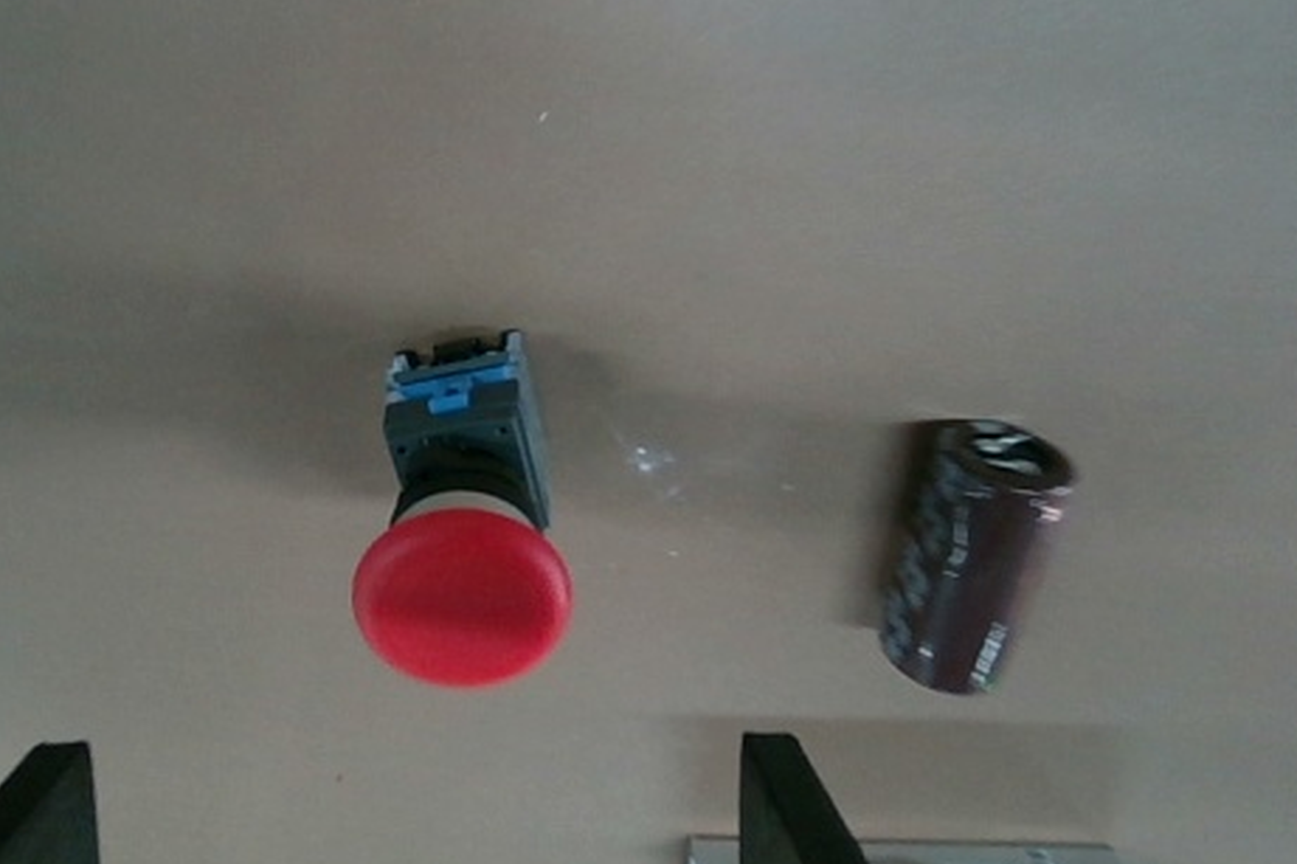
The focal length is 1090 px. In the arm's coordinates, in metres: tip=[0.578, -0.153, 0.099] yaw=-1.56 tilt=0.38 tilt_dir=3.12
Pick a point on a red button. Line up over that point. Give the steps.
Red button: at (462, 592)
Where the gripper would land: (435, 621)
Offset right in the picture ≈ 0.005 m
Offset up in the picture ≈ 0.007 m
Picture right, in the arm's axes = (cos(yaw), sin(yaw)) = (cos(-1.56), sin(-1.56)) = (0.011, -1.000)
Picture up, in the arm's axes = (-sin(yaw), cos(yaw)) = (1.000, 0.011)
Move = offset right * picture right + offset up * picture up = 0.005 * (0.011, -1.000) + 0.007 * (1.000, 0.011) = (0.007, -0.005) m
New position = tip + move = (0.578, -0.153) + (0.007, -0.005) = (0.585, -0.158) m
Distance to move = sqrt(0.007^2 + (-0.005)^2) = 0.009 m
Lined up before moving (within 0.02 m)? 0.009 < 0.02, so yes
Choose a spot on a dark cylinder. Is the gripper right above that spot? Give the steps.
Dark cylinder: at (986, 493)
Where the gripper would land: (435, 621)
Offset right in the picture ≈ 0.121 m
Offset up in the picture ≈ -0.011 m, ignoring height (the point only appears above the landing spot because of the viewpoint)
Picture right, in the arm's axes = (cos(yaw), sin(yaw)) = (cos(-1.56), sin(-1.56)) = (0.011, -1.000)
Picture up, in the arm's axes = (-sin(yaw), cos(yaw)) = (1.000, 0.011)
Move = offset right * picture right + offset up * picture up = 0.121 * (0.011, -1.000) + (-0.011) * (1.000, 0.011) = (-0.010, -0.121) m
New position = tip + move = (0.578, -0.153) + (-0.010, -0.121) = (0.568, -0.274) m
Distance to move = sqrt((-0.010)^2 + (-0.121)^2) = 0.121 m
Lined up (within 0.02 m)? 0.121 >= 0.02, so no
